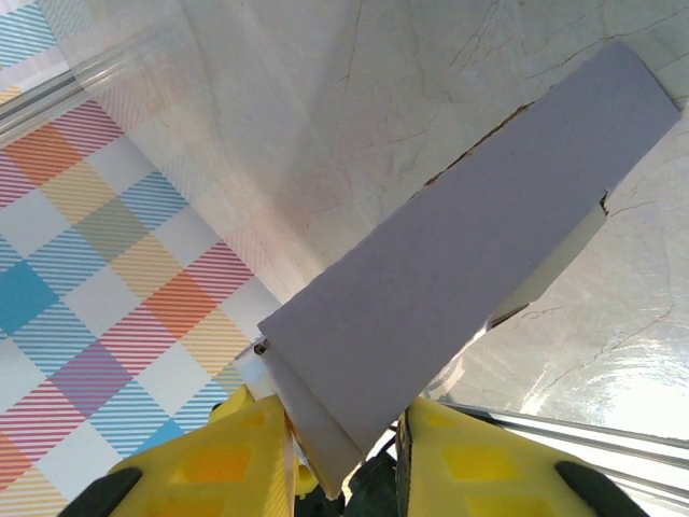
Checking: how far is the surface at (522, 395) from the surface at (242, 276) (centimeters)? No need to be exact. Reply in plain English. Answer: The estimated distance from the surface at (242, 276) to the surface at (522, 395) is 56 cm.
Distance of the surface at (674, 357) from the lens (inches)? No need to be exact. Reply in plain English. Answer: The surface at (674, 357) has a depth from the camera of 7 in.
